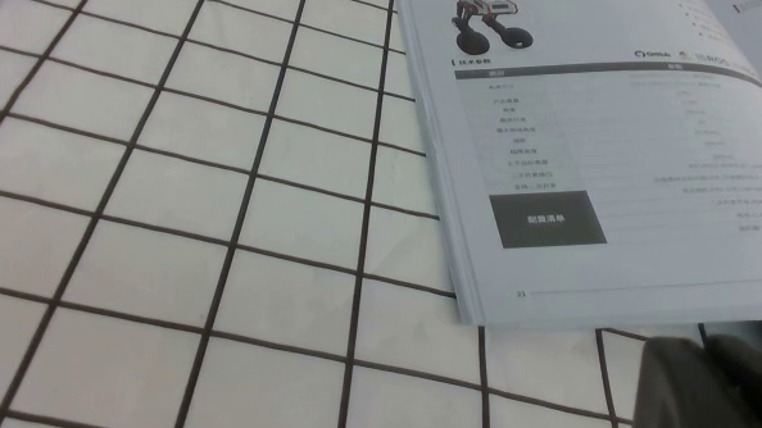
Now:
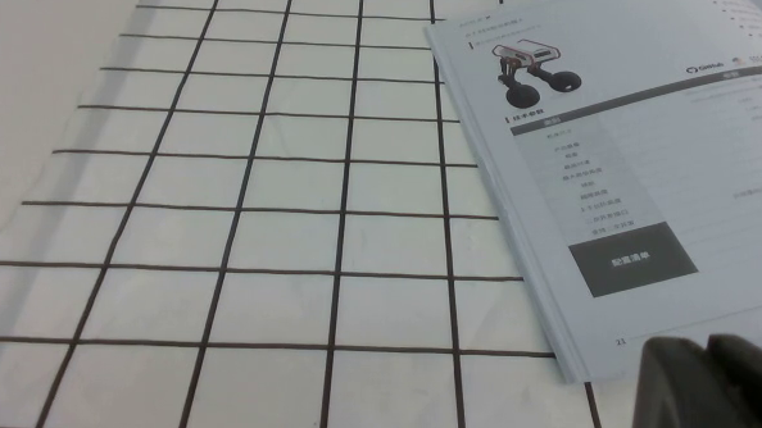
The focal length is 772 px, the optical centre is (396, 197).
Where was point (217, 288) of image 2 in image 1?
[122, 162]
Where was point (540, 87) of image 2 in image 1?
[492, 38]
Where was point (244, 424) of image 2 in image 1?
[126, 303]
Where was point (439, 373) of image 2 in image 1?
[338, 291]
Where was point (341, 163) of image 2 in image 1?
[278, 66]
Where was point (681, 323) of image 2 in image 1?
[582, 288]
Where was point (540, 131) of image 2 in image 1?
[483, 80]
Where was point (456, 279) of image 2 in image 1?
[372, 205]
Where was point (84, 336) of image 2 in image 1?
out of view
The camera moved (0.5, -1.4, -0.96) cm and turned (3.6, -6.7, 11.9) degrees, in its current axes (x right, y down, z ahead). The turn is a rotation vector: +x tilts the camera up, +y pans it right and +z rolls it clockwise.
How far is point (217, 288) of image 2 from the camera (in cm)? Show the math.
In image 1: (122, 162)
Lens distortion: small
Corrected for the turn = (122, 162) rotated by (-3.6, 6.7, -11.9) degrees = (223, 257)
Shift in y = 257 - 288 = -31 px
Pixels from centre = 257 - 197 = 60 px
Depth = (focal length * move down - pixels from centre * move ahead) / shift = (772 * (-1.4) - 60 * (-0.96)) / (-31) = (-1080.8 - (-57.6)) / (-31) = -1023.2 / (-31) = 33.0 cm
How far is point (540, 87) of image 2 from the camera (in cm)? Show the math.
In image 1: (492, 38)
Lens distortion: small
Corrected for the turn = (492, 38) rotated by (-3.6, 6.7, -11.9) degrees = (553, 59)
Shift in y = 59 - 87 = -28 px
Pixels from centre = 59 - 197 = -138 px
Depth = (focal length * move down - pixels from centre * move ahead) / shift = (772 * (-1.4) - (-138) * (-0.96)) / (-28) = (-1080.8 - 132.48) / (-28) = -1213.28 / (-28) = 43.3 cm
